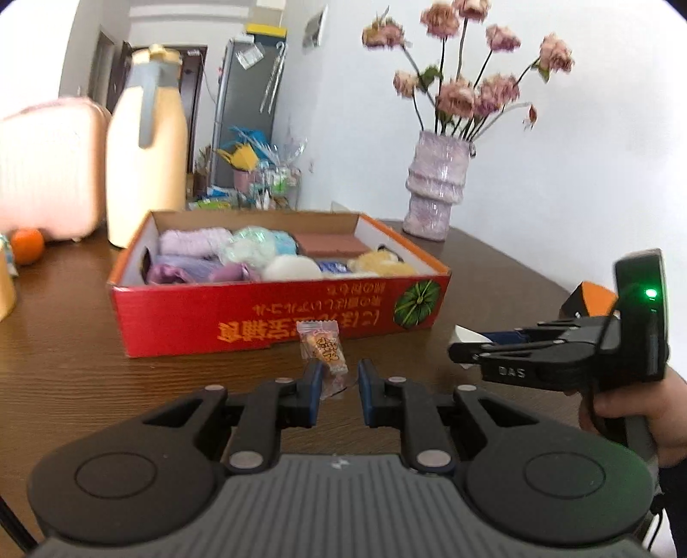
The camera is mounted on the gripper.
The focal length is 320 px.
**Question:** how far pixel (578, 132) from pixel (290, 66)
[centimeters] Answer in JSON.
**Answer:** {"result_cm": 253.7}

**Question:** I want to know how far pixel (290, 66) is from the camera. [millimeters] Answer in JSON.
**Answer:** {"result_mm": 2267}

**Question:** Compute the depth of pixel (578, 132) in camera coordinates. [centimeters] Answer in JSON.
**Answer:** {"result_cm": 50.3}

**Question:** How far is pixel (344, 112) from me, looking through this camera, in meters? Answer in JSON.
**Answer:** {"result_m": 1.516}

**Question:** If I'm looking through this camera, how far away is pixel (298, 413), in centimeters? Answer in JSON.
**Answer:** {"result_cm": 9.3}

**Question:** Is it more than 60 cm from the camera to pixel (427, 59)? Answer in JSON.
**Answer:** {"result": true}

